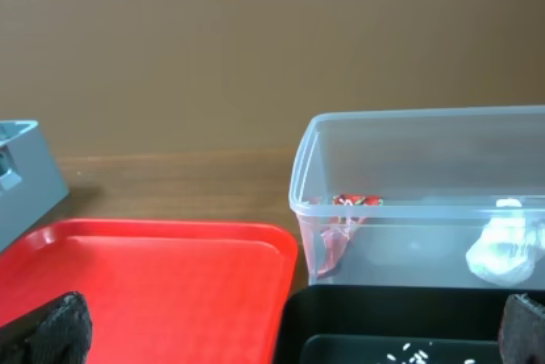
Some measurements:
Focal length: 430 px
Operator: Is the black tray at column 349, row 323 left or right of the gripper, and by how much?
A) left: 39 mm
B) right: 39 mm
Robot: B
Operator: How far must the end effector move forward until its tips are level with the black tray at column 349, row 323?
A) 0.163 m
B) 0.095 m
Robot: A
